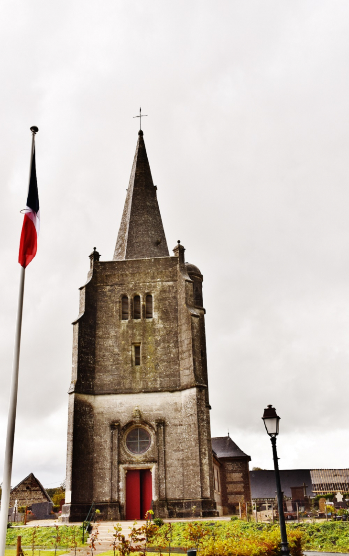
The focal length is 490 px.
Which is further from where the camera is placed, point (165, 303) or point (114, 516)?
point (165, 303)

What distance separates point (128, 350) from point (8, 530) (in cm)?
1191

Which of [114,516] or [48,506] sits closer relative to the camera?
[114,516]

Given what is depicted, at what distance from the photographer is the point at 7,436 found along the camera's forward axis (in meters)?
10.3

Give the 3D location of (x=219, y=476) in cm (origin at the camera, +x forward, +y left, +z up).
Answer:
(4406, -402, -1782)

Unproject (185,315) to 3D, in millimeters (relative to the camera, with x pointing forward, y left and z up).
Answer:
(30141, -690, -2292)

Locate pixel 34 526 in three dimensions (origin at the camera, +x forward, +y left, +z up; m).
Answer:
(23.27, 6.63, -11.75)

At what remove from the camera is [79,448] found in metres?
27.3

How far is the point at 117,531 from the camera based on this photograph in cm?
1223

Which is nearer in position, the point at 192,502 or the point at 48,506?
the point at 192,502

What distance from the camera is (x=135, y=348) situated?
30.7 metres

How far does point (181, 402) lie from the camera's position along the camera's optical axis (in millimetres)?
28438

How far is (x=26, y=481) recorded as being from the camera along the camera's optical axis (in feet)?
118

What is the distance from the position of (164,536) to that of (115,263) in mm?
19340

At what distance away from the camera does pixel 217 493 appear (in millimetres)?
36594

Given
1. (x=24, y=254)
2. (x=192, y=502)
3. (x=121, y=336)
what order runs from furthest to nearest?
(x=121, y=336) → (x=192, y=502) → (x=24, y=254)

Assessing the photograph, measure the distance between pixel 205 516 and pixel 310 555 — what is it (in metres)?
10.3

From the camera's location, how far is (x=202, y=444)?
1049 inches

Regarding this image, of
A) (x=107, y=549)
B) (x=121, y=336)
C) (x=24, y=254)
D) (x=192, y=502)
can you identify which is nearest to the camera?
(x=24, y=254)

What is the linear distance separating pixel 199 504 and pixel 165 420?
4944 millimetres

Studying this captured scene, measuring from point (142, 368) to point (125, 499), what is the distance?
24.1 ft

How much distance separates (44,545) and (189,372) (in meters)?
12.6

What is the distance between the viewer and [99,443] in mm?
28156
